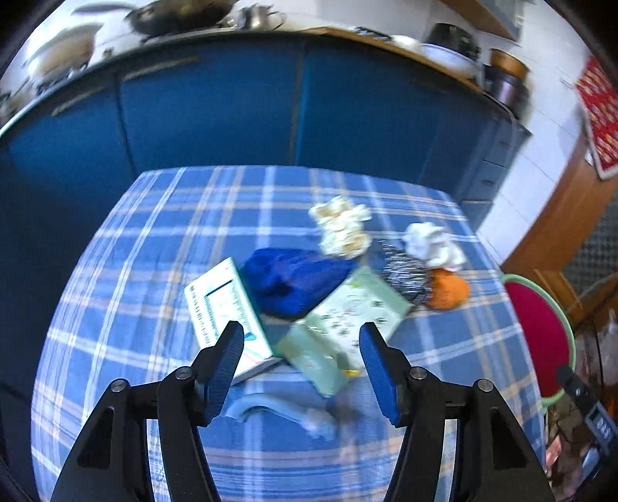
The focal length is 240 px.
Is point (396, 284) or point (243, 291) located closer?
point (243, 291)

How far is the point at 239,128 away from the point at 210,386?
20.24 inches

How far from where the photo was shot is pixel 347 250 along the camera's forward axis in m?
0.223

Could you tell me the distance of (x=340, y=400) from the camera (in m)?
0.155

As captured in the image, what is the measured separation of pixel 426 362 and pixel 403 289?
7.0 cm

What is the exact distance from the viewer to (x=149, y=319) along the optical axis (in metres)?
0.179

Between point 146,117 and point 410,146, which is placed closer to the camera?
point 146,117

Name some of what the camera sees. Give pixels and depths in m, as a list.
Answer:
- green box [348, 313]: 0.176 m

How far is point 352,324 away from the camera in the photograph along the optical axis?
17.1cm

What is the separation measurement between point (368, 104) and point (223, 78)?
0.345m

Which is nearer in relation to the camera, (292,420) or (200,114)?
(292,420)

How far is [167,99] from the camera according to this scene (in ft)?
1.081

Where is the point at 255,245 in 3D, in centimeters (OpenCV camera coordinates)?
(-5.1, -2.0, 24.7)

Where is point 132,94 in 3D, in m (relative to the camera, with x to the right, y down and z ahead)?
(-0.336, -0.334, 0.283)

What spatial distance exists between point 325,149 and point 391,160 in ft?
0.762

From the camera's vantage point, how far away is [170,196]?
295mm

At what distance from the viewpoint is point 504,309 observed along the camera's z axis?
0.709ft

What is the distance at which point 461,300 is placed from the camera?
20.2 centimetres
